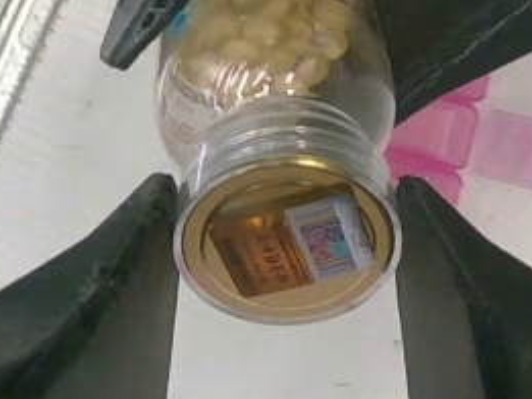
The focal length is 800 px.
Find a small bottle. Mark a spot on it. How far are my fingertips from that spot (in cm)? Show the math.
Where the fingertips would meet: at (290, 195), depth: about 14.9 cm
Small bottle: at (276, 90), depth: about 14.5 cm
Ahead = object depth - fingertip depth = 14.5 - 14.9 = -0.4 cm
Right of the fingertips: about -0.3 cm
Down from the fingertips: about -2.0 cm
Distance = sqrt(ahead^2 + right^2 + down^2) = sqrt((-0.4)^2 + (-0.3)^2 + (-2.0)^2) = 2.1 cm
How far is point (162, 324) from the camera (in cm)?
12.0
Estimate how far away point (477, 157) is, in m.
0.325
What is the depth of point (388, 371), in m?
0.340
